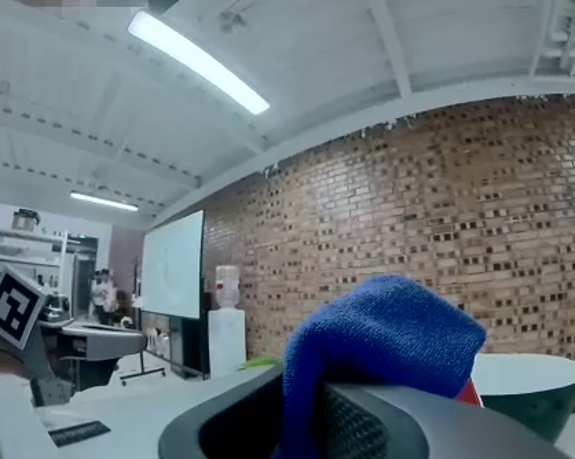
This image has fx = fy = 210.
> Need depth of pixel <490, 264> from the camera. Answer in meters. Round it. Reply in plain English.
I'd say 1.1 m.
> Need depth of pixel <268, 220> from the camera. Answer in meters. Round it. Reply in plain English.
I'd say 2.5 m.
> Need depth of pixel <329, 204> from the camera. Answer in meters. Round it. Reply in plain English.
I'd say 2.0 m.
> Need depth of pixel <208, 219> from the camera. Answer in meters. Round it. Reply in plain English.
I'd say 3.3 m.
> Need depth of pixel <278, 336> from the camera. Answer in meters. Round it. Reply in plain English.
I'd say 2.0 m.
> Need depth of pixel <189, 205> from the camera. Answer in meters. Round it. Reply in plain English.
I'd say 3.9 m.
